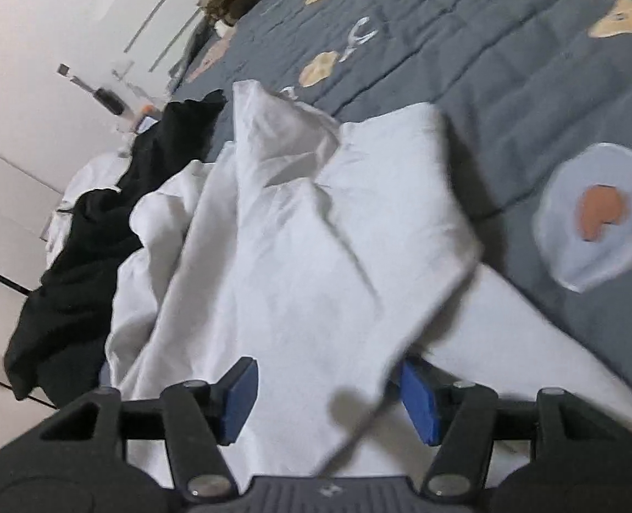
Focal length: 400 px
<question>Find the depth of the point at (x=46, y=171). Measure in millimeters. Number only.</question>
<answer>2158</answer>
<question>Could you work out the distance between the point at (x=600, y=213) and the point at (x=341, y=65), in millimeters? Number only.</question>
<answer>344</answer>
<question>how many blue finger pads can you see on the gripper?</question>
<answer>two</answer>
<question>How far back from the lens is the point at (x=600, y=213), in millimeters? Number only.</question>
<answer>143</answer>
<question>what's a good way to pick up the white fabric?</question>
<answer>pinch one of the raised folds between the fingers and lift slowly so it doesn't snag the cover underneath.</answer>
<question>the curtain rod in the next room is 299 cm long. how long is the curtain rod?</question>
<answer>299 cm</answer>
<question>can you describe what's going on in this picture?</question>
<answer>a black gripper with blue pads on its fingers is held over a crumpled white cloth. the cloth is lying on a grey quilted cover with a printed pattern, and there's a bunched-up black cloth off to the left. the background is a pale wall or panel.</answer>
